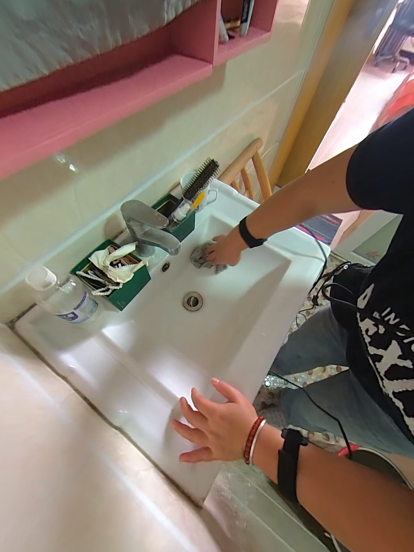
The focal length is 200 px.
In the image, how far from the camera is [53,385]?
12.24 inches

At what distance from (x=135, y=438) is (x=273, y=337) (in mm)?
305

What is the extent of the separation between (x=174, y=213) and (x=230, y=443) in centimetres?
45.5

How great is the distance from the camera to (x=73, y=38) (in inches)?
7.26

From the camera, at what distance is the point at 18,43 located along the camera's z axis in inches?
6.63

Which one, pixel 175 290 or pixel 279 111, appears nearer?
pixel 175 290

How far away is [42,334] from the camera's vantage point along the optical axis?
37.8 cm

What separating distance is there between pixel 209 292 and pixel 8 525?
1.737 feet

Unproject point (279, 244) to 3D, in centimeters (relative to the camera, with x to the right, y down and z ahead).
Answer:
(20.2, -8.8, 55.3)

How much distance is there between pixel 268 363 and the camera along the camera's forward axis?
1.297 feet

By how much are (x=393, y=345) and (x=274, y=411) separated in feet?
3.338

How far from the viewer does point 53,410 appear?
0.835 ft

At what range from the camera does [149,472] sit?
11.14 inches

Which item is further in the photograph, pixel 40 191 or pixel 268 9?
pixel 268 9

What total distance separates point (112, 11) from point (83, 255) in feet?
1.198

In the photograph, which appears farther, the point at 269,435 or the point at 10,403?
the point at 269,435

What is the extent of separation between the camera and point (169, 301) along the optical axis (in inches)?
22.72

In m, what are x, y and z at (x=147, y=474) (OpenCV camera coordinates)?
(-0.083, 0.276, 0.277)

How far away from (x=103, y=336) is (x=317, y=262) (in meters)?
0.537

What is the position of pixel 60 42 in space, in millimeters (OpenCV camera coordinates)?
(-135, -215, 184)

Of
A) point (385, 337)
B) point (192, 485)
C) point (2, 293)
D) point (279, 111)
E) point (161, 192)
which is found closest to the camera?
point (385, 337)

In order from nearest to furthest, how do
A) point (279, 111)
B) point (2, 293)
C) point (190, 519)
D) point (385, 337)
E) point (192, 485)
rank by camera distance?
point (385, 337), point (190, 519), point (192, 485), point (2, 293), point (279, 111)

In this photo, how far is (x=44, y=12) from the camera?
164 mm
